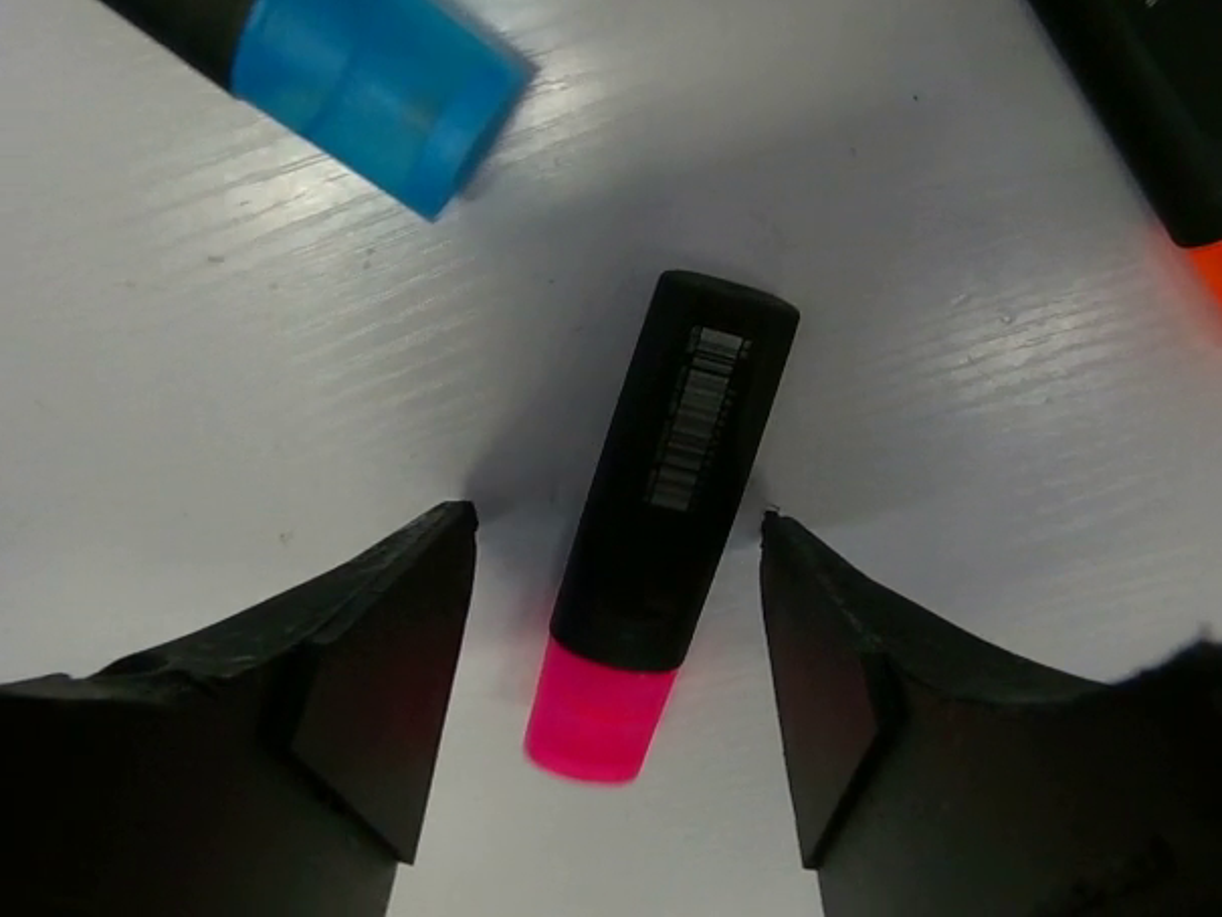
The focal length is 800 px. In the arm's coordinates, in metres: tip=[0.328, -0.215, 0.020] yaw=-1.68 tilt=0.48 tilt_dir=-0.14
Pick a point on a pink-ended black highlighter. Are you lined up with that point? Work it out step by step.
Pink-ended black highlighter: at (675, 493)
Going straight down, the gripper lands at: (612, 528)
Error right in the picture: about 0.011 m
Error up in the picture: about 0.011 m
Picture right, in the arm's axes = (cos(yaw), sin(yaw)) = (cos(-1.68), sin(-1.68)) = (-0.109, -0.994)
Picture up, in the arm's axes = (-sin(yaw), cos(yaw)) = (0.994, -0.109)
Move = error right * picture right + error up * picture up = 0.011 * (-0.109, -0.994) + 0.011 * (0.994, -0.109) = (0.010, -0.012) m
New position = tip + move = (0.328, -0.215) + (0.010, -0.012) = (0.338, -0.227) m
Distance to move = sqrt(0.010^2 + (-0.012)^2) = 0.016 m
Lined up (within 0.02 m)? 0.016 < 0.02, so yes
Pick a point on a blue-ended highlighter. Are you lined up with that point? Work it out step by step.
Blue-ended highlighter: at (362, 69)
Going straight down, the gripper lands at: (612, 528)
Error right in the picture: about -0.032 m
Error up in the picture: about 0.078 m
Picture right, in the arm's axes = (cos(yaw), sin(yaw)) = (cos(-1.68), sin(-1.68)) = (-0.109, -0.994)
Picture up, in the arm's axes = (-sin(yaw), cos(yaw)) = (0.994, -0.109)
Move = error right * picture right + error up * picture up = -0.032 * (-0.109, -0.994) + 0.078 * (0.994, -0.109) = (0.081, 0.023) m
New position = tip + move = (0.328, -0.215) + (0.081, 0.023) = (0.409, -0.192) m
Distance to move = sqrt(0.081^2 + 0.023^2) = 0.084 m
Lined up (within 0.02 m)? 0.084 >= 0.02, so no
